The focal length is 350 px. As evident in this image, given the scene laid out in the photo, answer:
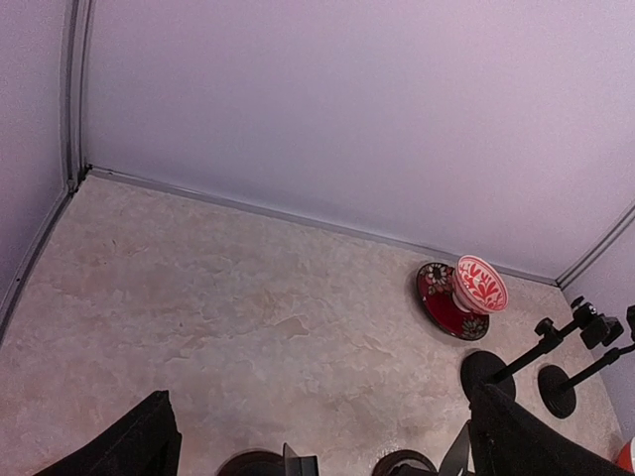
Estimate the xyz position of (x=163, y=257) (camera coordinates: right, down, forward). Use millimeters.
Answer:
(-197, 24, 416)

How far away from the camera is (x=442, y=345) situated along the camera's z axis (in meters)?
0.50

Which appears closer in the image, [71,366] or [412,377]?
[71,366]

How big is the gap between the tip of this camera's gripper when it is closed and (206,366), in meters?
0.29

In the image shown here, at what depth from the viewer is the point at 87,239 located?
0.38 m

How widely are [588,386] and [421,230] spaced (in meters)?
0.54

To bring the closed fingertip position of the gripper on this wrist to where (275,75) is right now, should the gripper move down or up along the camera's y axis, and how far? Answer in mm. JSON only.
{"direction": "up", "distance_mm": 264}

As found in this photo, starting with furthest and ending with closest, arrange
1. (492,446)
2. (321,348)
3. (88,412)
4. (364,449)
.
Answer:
1. (321,348)
2. (364,449)
3. (88,412)
4. (492,446)

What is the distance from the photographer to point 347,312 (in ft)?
1.55

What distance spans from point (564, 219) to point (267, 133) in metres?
0.68

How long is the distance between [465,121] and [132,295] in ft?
1.72

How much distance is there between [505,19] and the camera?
1.226 feet

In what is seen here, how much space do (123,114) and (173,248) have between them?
0.703 feet

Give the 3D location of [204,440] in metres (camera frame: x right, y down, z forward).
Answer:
(-0.110, 0.195, 0.288)

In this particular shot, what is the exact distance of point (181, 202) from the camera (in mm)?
491

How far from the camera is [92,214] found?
0.41 meters

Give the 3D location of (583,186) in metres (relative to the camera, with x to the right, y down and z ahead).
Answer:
(0.578, -0.112, 0.606)

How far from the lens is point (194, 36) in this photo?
0.37 metres

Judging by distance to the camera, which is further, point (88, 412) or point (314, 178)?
point (314, 178)

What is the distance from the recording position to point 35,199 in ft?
1.21

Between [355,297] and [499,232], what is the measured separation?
38.9 centimetres

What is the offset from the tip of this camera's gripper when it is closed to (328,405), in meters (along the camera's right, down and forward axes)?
(0.011, 0.138, 0.273)

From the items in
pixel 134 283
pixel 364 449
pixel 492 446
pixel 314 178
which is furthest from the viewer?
pixel 314 178

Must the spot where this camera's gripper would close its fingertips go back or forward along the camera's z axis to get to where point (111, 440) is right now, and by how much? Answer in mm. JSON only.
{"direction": "back", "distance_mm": 32}

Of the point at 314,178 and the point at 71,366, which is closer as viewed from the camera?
the point at 71,366

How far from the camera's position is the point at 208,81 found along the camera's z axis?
42.0 centimetres

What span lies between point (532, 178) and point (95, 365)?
2.432 ft
